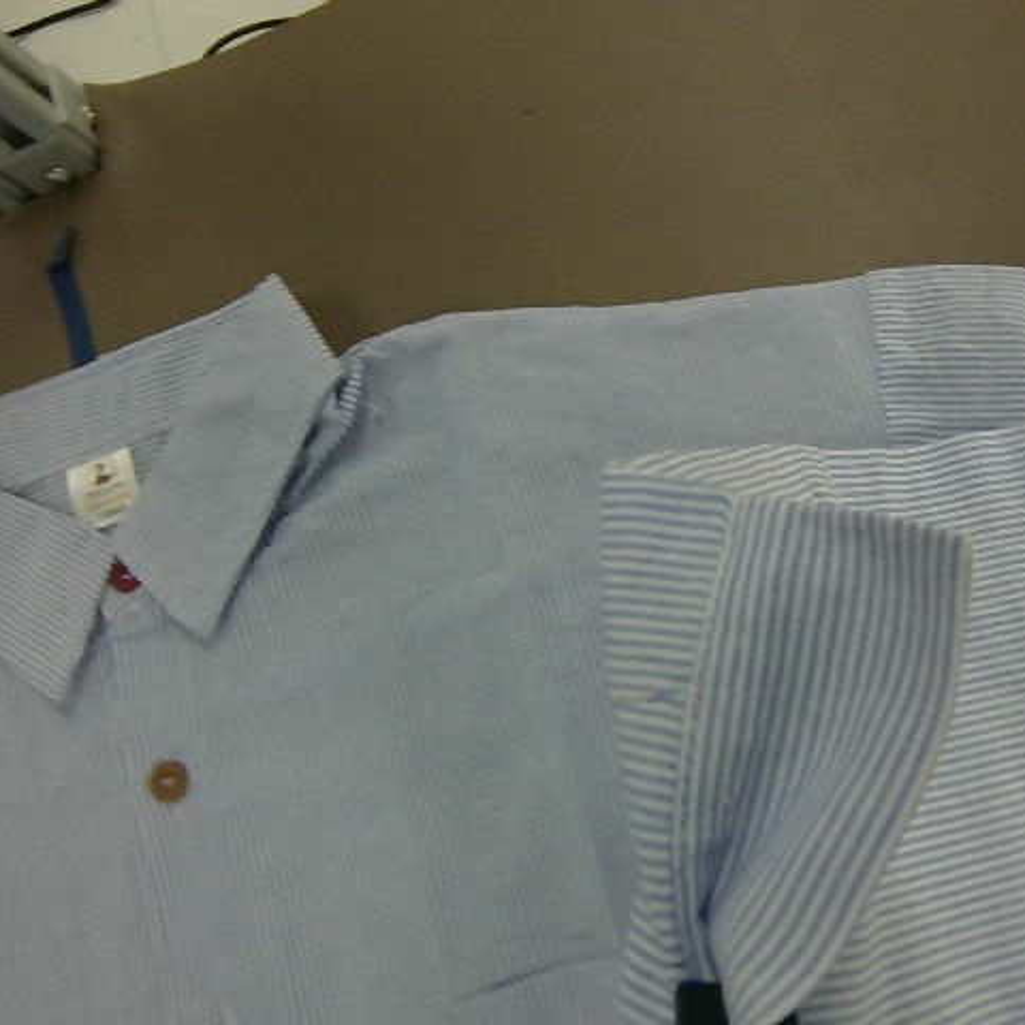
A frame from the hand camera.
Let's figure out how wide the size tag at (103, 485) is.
The size tag at (103, 485): about 2.5 cm.

